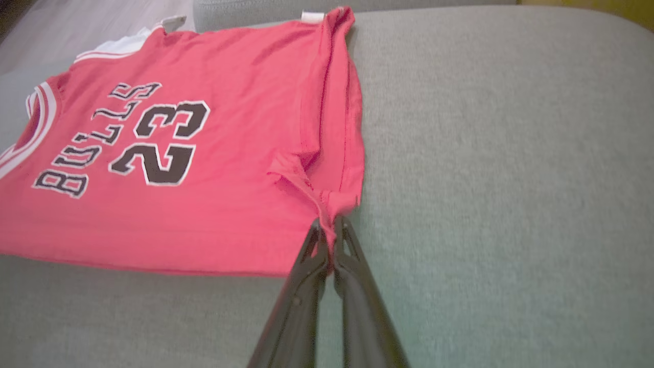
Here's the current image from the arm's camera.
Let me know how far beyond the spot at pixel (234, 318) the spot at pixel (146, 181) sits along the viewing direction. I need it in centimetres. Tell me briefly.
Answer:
Something like 4 cm.
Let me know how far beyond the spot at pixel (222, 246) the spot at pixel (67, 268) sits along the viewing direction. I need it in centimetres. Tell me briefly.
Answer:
Something like 3 cm.
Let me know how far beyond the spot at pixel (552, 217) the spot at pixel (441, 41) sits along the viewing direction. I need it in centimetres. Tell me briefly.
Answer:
Something like 8 cm.
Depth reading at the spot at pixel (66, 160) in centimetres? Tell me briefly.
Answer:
Looks like 24 cm.
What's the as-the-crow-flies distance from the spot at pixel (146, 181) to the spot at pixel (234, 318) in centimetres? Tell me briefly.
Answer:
roughly 14 cm
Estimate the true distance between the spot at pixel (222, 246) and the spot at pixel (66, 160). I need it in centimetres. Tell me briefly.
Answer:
Looks like 21 cm.
